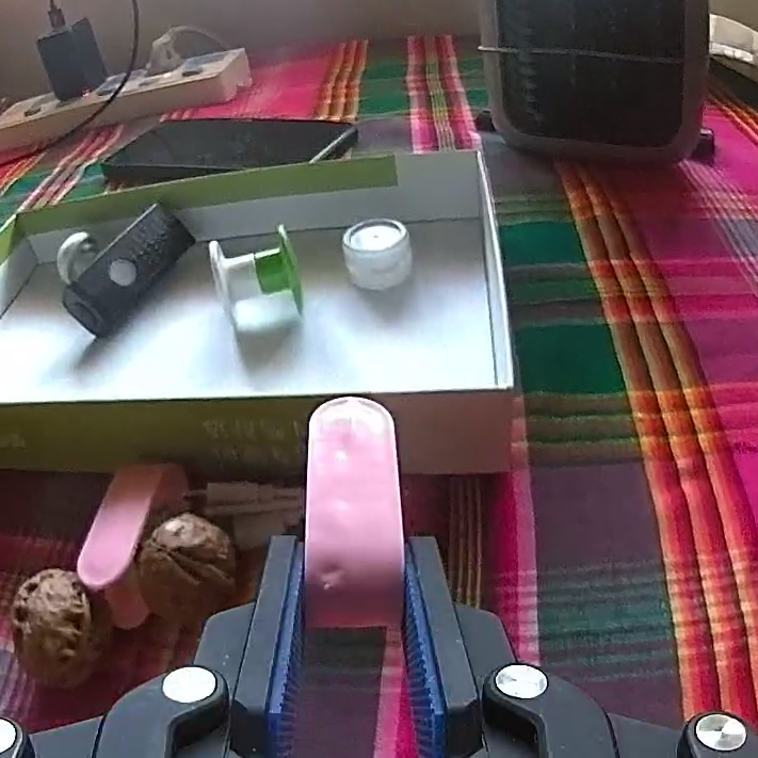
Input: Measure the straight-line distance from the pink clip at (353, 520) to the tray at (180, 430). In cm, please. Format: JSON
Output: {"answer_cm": 8.9}
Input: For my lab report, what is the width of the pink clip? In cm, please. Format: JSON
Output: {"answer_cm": 1.8}
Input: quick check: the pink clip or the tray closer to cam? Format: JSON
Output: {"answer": "pink clip"}
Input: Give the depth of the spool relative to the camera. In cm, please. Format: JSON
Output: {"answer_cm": 24.7}
